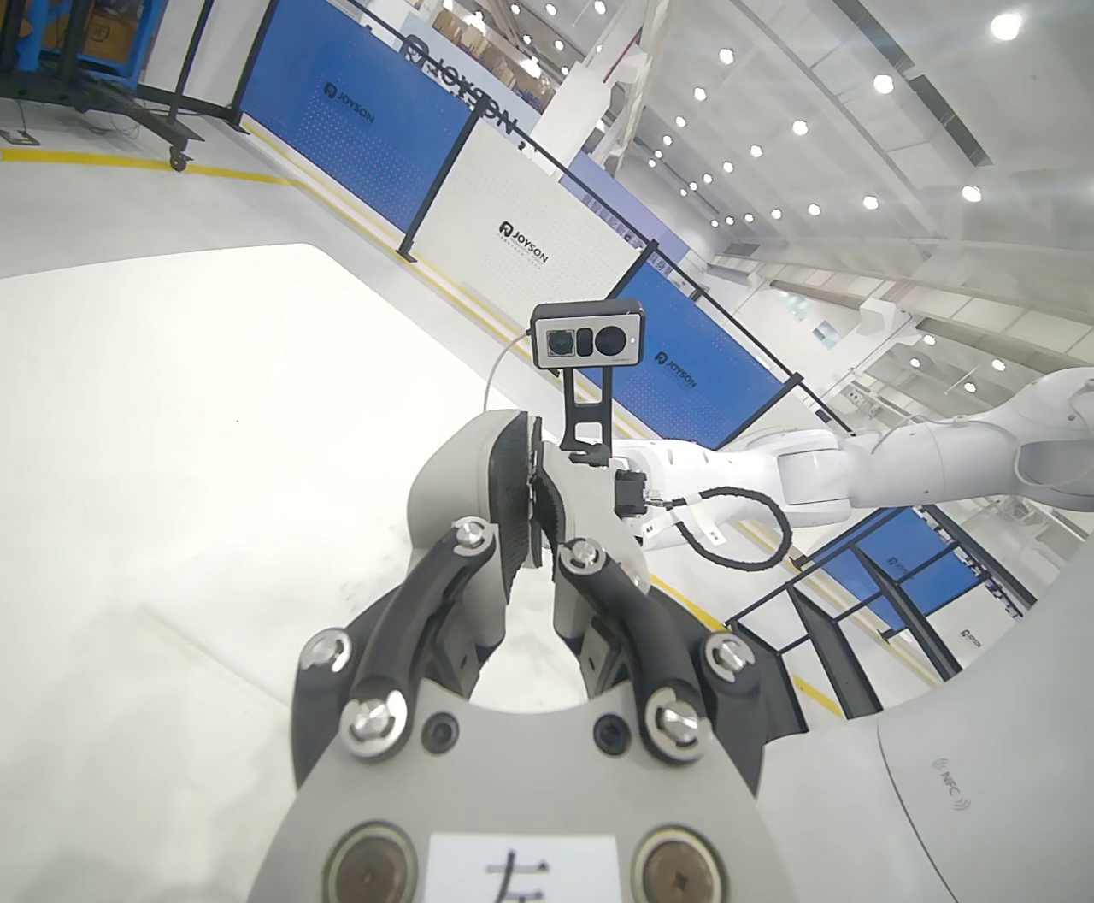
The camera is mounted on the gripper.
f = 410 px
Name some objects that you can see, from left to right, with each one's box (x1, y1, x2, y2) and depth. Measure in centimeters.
- white partition panel: [142, 0, 268, 105]; 213.8 cm
- blue partition panel: [243, 0, 469, 231]; 238.4 cm
- white partition panel: [413, 123, 638, 325]; 265.6 cm
- black depth camera: [531, 299, 644, 370]; 24.1 cm
- blue partition panel: [614, 263, 781, 448]; 293.9 cm
- white partition panel: [725, 389, 829, 451]; 299.1 cm
- blue partition panel: [823, 509, 979, 629]; 293.9 cm

